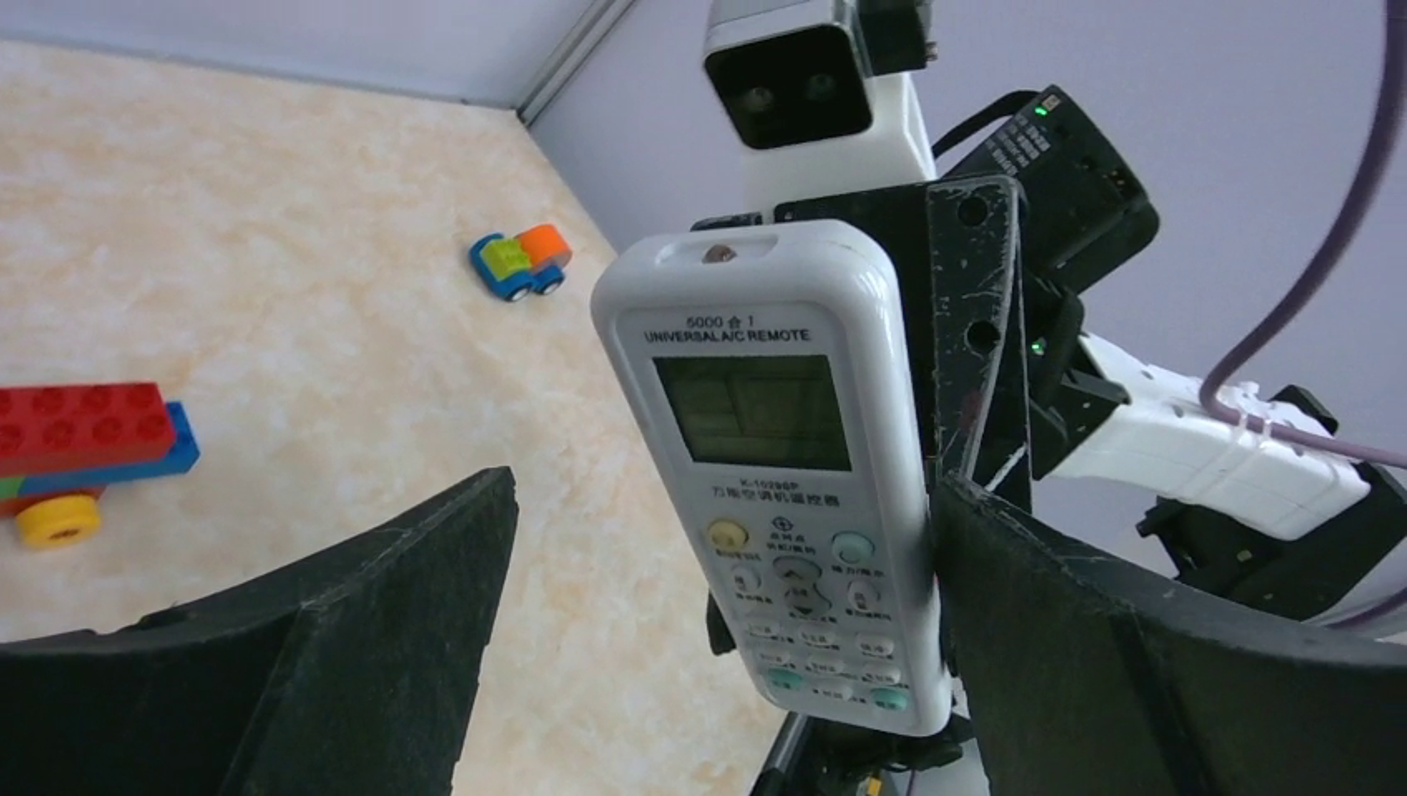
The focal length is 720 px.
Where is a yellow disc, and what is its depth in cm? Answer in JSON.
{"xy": [60, 521], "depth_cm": 31.1}
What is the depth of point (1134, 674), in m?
0.073
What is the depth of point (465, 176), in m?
0.728
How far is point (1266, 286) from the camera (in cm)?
68.5
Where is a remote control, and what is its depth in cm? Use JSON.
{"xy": [749, 315], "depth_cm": 11.4}
